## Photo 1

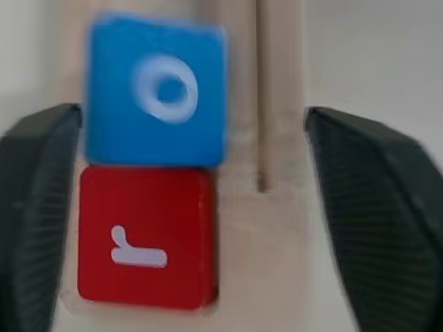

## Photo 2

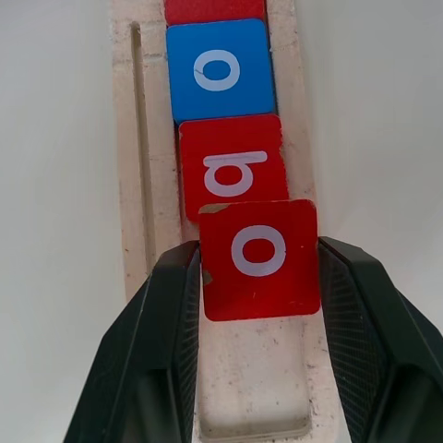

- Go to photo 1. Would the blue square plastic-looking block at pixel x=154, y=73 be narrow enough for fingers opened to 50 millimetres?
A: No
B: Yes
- B
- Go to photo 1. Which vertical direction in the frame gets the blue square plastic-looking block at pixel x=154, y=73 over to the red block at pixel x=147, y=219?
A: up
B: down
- B
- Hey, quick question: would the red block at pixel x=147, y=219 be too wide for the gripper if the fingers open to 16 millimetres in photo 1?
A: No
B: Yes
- B
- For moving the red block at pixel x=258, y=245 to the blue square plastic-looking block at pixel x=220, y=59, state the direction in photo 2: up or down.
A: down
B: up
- B
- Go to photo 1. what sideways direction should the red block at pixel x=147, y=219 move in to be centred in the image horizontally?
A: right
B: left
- A
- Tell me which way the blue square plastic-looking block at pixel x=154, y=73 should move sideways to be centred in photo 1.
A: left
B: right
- B
